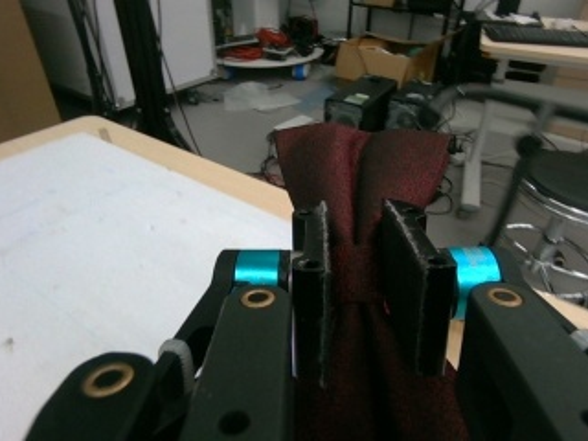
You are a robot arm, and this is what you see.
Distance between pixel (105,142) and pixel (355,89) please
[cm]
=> Somewhere around 127.6 cm.
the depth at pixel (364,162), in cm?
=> It's 13.9 cm away.
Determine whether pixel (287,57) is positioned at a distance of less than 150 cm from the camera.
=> No.
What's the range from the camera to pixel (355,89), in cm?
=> It's roughly 166.3 cm from the lens.
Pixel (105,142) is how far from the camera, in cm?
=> That's 58.9 cm.
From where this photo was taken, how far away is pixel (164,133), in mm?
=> Its depth is about 1450 mm.
